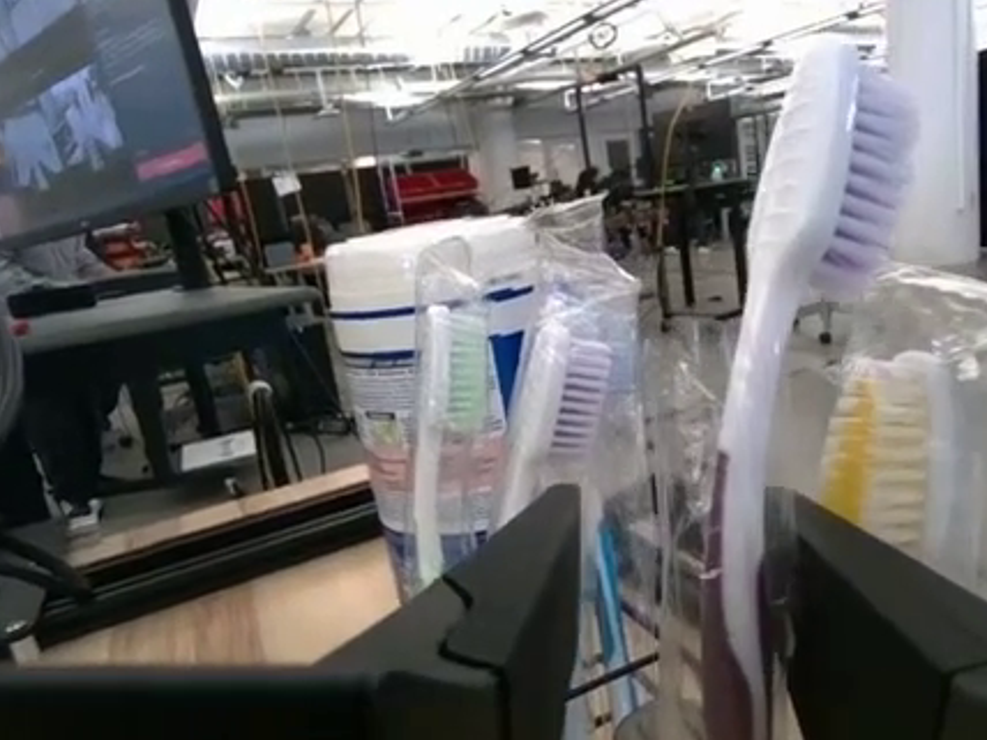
Which horizontal and vertical shift centers the end effector on the toothbrush @ [833, 187] in inches? Round it. Reply in plain English.
1 in to the right and 2 in up, roughly.

Find the depth of the toothbrush @ [833, 187]. In inches, please. Round it. Reply in plain English.
I'd estimate 4 in.

